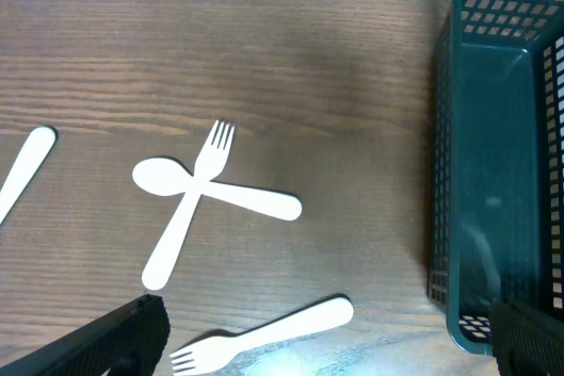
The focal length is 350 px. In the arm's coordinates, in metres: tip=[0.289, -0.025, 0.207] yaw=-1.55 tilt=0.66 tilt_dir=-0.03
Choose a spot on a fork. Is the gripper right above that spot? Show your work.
Fork: pixel (208, 355)
Going straight down, the gripper lands at: (311, 280)
Gap right in the image ≈ -0.087 m
Gap up in the image ≈ -0.062 m
Image right, in the arm's axes = (cos(yaw), sin(yaw)) = (cos(-1.55), sin(-1.55)) = (0.021, -1.000)
Image up, in the arm's axes = (-sin(yaw), cos(yaw)) = (1.000, 0.021)
Move = gap right × image right + gap up × image up = -0.087 × (0.021, -1.000) + (-0.062) × (1.000, 0.021) = (-0.064, 0.086) m
Target = tip + move = (0.289, -0.025) + (-0.064, 0.086) = (0.225, 0.061) m
Distance to move = √((-0.064)² + 0.086²) = 0.107 m
Lined up (within 0.02 m)? 0.107 ≥ 0.02, so no
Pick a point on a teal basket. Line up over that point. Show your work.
Teal basket: pixel (532, 243)
Going straight down, the gripper lands at: (311, 280)
Gap right in the image ≈ 0.204 m
Gap up in the image ≈ 0.034 m
Image right, in the arm's axes = (cos(yaw), sin(yaw)) = (cos(-1.55), sin(-1.55)) = (0.021, -1.000)
Image up, in the arm's axes = (-sin(yaw), cos(yaw)) = (1.000, 0.021)
Move = gap right × image right + gap up × image up = 0.204 × (0.021, -1.000) + 0.034 × (1.000, 0.021) = (0.038, -0.203) m
Target = tip + move = (0.289, -0.025) + (0.038, -0.203) = (0.327, -0.228) m
Distance to move = √(0.038² + (-0.203)²) = 0.207 m
Lined up to begin with (within 0.02 m)? 0.207 ≥ 0.02, so no
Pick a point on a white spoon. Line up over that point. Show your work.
White spoon: pixel (161, 176)
Going straight down, the gripper lands at: (311, 280)
Gap right in the image ≈ -0.141 m
Gap up in the image ≈ 0.093 m
Image right, in the arm's axes = (cos(yaw), sin(yaw)) = (cos(-1.55), sin(-1.55)) = (0.021, -1.000)
Image up, in the arm's axes = (-sin(yaw), cos(yaw)) = (1.000, 0.021)
Move = gap right × image right + gap up × image up = -0.141 × (0.021, -1.000) + 0.093 × (1.000, 0.021) = (0.090, 0.143) m
Target = tip + move = (0.289, -0.025) + (0.090, 0.143) = (0.379, 0.118) m
Distance to move = √(0.090² + 0.143²) = 0.169 m
Lined up to begin with (within 0.02 m)? 0.169 ≥ 0.02, so no
